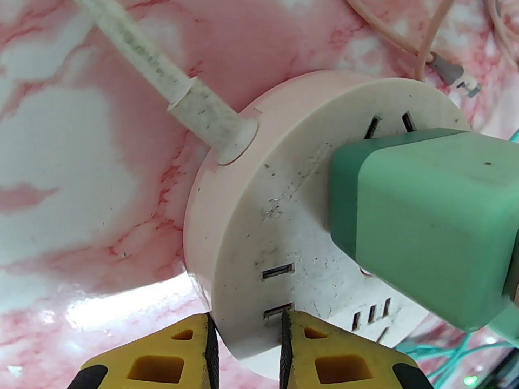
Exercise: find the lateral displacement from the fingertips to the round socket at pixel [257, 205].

right: 0.3 inches

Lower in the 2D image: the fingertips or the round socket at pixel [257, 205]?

the fingertips

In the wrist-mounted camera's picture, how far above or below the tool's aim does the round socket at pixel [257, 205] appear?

up: 1.4 inches

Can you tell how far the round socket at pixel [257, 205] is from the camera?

3.0 inches

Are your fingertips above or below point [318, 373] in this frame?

above

